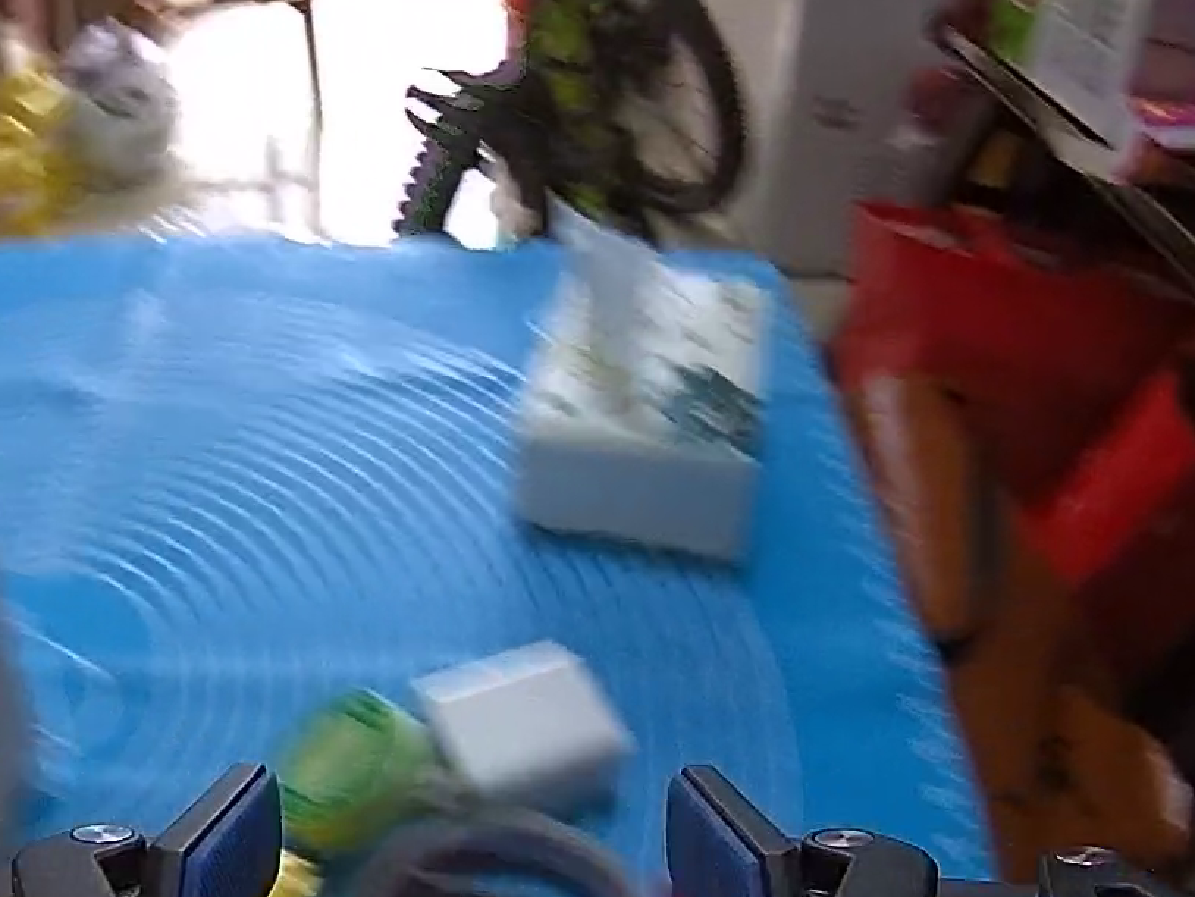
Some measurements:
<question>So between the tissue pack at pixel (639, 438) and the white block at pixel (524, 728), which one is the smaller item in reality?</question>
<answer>white block</answer>
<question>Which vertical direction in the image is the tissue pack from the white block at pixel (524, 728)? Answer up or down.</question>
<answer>up</answer>
